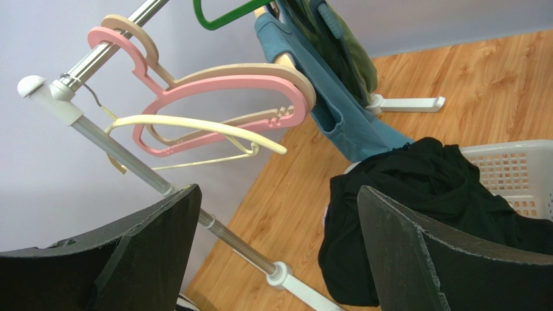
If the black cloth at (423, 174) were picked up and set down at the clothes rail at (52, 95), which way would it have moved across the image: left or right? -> left
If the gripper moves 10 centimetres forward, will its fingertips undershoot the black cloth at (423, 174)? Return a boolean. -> true
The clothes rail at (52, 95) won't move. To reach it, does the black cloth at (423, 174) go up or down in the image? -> up
